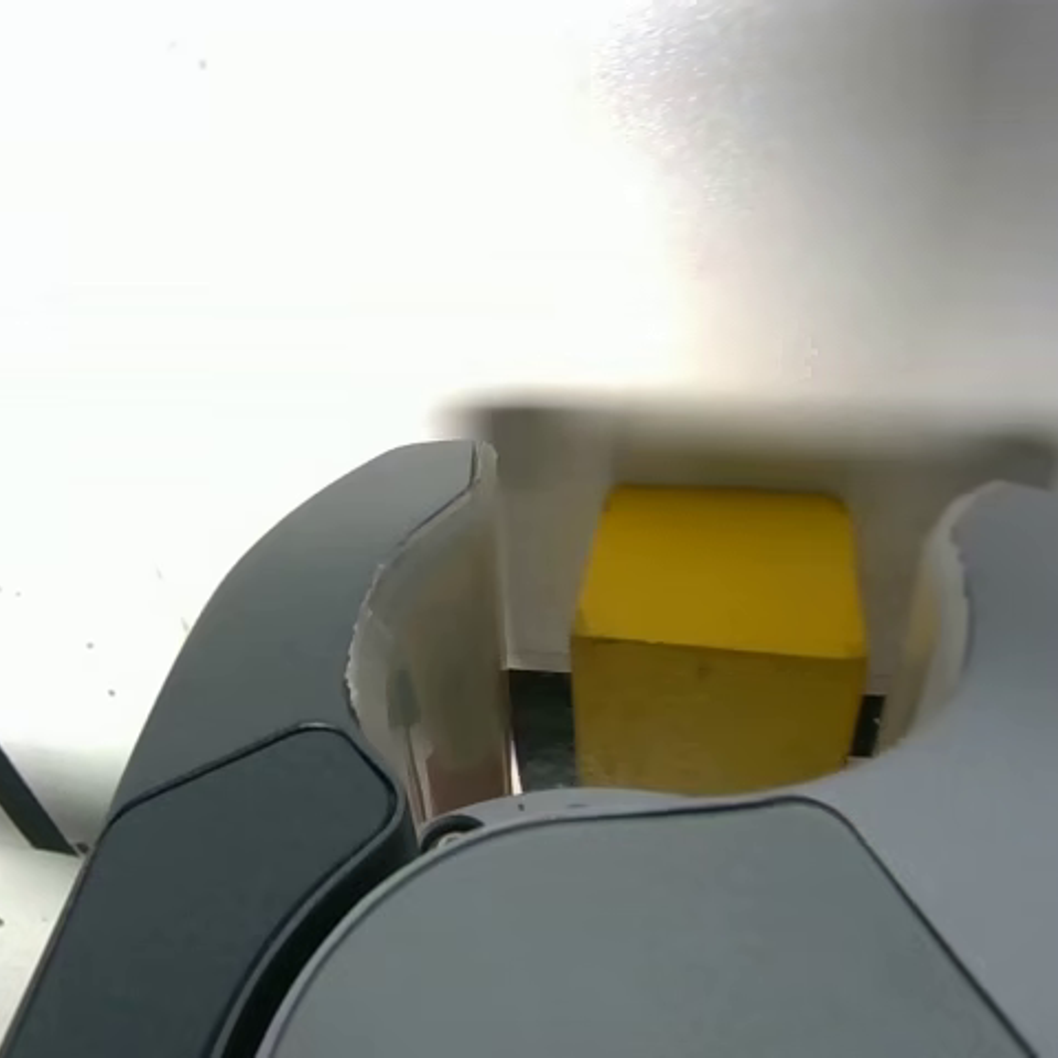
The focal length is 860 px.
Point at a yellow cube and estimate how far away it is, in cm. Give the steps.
Position in the image: (719, 622)
Edge pixels: (571, 640), (862, 640)
Size in pixels = 862 - 571 = 291 px
Actual size ≈ 4.0 cm
Depth = focal length × actual size / size in pixels = 860 × 4.0 / 291 = 11.8 cm
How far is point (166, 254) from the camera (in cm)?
14.9
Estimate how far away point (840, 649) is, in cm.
11.7
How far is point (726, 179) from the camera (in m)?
0.119
